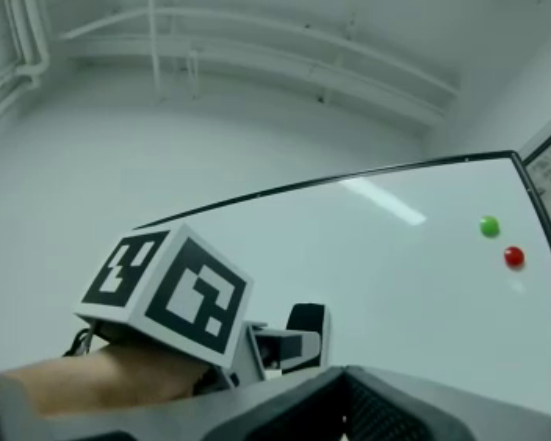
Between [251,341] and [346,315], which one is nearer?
[251,341]

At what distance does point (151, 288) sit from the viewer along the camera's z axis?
107 millimetres

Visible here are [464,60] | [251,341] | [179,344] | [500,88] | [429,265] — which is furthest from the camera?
[464,60]

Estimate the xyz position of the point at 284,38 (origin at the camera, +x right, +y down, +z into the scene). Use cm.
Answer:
(-1.6, -152.2, 178.6)

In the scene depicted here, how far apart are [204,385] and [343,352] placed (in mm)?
214

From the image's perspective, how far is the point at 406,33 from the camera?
1.517m

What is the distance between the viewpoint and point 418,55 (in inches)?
63.53

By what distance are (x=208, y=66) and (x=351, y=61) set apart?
127.3 cm

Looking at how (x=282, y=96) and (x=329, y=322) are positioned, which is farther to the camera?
(x=282, y=96)

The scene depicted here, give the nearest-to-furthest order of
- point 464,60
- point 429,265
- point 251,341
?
point 251,341 → point 429,265 → point 464,60

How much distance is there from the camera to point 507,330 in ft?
0.568

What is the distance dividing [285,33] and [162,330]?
2296mm

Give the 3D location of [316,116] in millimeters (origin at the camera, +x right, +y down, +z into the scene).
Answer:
(332, -937, 2038)

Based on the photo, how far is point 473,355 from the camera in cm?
18.3

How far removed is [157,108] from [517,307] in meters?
2.229

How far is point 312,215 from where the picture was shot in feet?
1.494

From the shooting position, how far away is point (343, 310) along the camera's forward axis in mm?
311

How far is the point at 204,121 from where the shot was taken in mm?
1776

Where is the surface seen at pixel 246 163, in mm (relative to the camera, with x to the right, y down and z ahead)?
(-201, -382, 1633)

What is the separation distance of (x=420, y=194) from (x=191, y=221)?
22.59 inches

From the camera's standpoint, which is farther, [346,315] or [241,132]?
[241,132]

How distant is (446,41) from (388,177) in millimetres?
2119

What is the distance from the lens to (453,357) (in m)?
0.197
